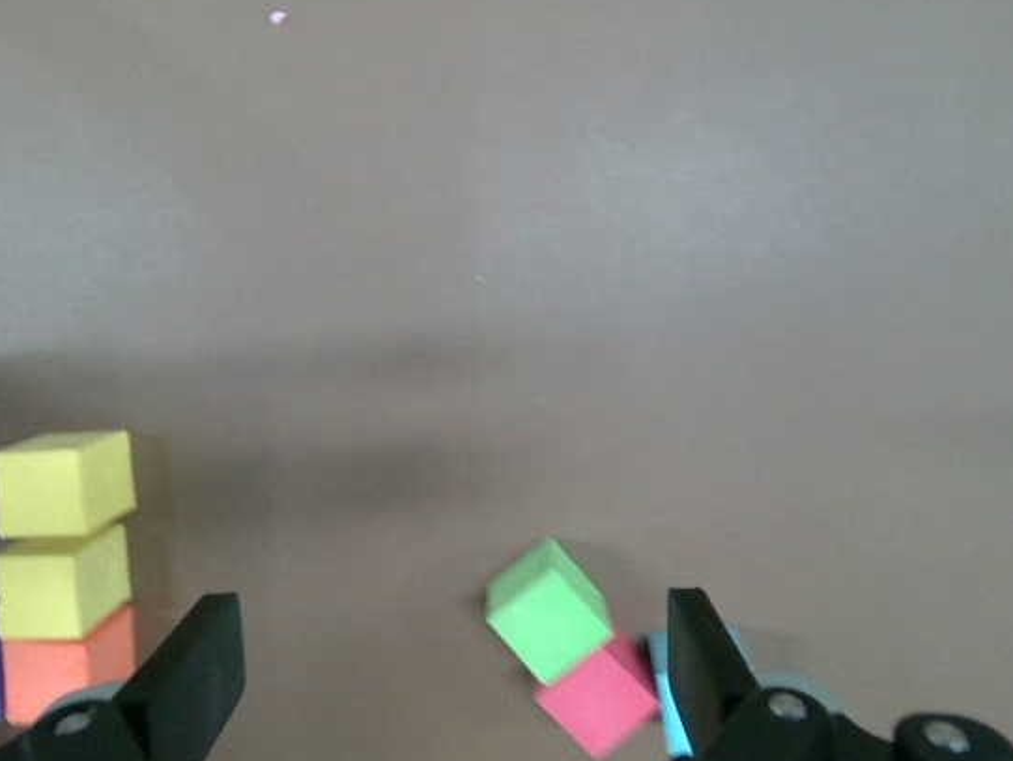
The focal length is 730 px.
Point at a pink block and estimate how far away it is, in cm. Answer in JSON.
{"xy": [606, 698], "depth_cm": 48.3}
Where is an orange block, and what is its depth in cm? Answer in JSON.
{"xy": [42, 670], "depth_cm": 50.3}
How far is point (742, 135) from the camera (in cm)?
50.0
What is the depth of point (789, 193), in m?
0.502
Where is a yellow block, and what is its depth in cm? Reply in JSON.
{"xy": [62, 483], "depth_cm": 48.4}
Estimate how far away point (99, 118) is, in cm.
52.2
